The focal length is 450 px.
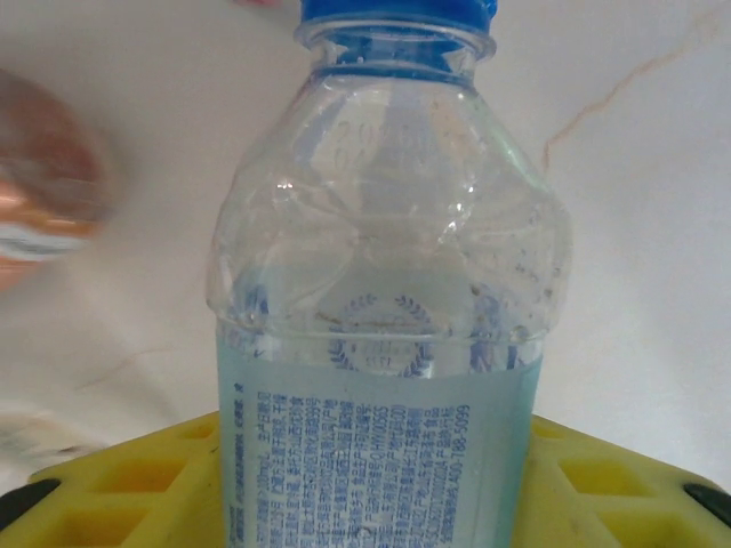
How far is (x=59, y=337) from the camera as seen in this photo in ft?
0.61

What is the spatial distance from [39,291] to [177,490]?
0.16m

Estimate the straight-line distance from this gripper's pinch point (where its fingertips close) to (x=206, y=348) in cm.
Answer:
11.5

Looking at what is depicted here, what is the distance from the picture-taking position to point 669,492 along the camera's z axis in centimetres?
6.3

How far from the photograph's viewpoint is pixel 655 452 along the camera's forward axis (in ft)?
0.63

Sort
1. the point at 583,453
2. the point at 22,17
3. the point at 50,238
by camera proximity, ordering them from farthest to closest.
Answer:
the point at 22,17 > the point at 50,238 > the point at 583,453

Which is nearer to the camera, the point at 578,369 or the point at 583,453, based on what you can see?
the point at 583,453

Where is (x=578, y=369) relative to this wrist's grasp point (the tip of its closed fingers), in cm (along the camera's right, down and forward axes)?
(8.9, 0.6, 9.4)

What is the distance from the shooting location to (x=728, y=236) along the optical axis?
0.600 ft

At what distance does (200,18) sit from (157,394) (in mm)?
154

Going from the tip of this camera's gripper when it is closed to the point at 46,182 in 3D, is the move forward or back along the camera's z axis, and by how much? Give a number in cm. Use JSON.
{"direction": "forward", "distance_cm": 4.5}

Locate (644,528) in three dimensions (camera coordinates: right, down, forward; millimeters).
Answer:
(36, 33, 58)

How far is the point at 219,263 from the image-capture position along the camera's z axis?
0.589ft

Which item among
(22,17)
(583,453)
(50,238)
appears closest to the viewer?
(583,453)

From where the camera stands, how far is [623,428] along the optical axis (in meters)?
0.19

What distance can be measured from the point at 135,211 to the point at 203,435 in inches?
5.22

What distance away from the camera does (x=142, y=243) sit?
184mm

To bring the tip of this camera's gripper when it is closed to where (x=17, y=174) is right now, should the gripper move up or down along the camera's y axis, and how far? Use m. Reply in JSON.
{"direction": "up", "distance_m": 0.063}

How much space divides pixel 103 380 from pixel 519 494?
0.577ft

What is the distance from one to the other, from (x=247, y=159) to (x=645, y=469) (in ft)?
0.53

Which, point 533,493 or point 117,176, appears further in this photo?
point 117,176

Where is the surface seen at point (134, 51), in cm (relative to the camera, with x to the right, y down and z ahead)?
(-9.1, -8.8, 17.6)

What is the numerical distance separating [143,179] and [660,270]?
0.708ft

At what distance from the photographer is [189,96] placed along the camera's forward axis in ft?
0.58

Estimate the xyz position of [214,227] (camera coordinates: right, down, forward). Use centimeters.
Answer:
(-6.1, -1.9, 18.2)

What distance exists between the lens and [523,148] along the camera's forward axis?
180 millimetres

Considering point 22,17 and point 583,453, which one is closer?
point 583,453
